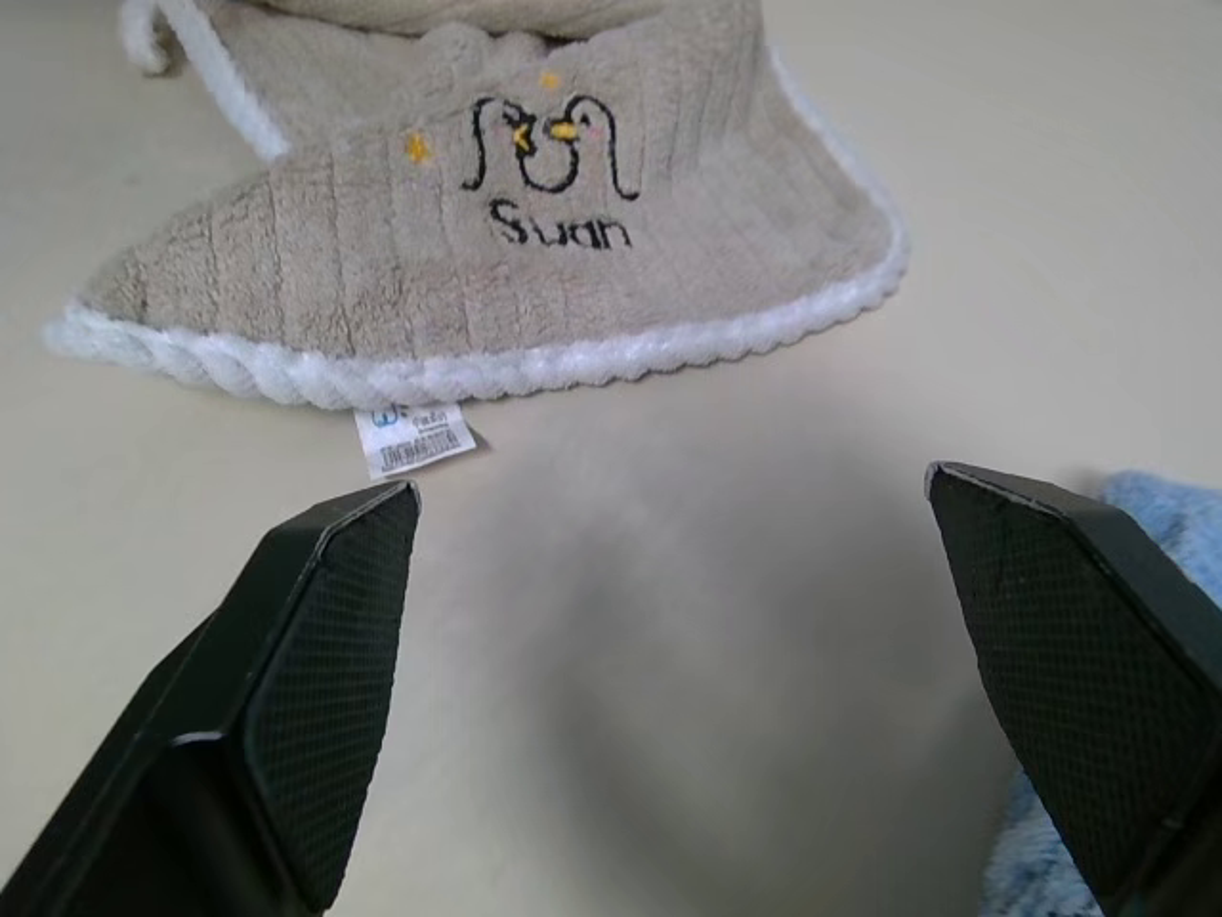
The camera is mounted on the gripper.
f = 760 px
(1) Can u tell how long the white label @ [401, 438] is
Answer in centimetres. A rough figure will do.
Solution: It comes to about 2 cm.
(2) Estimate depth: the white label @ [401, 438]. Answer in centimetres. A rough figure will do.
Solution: Maybe 17 cm.
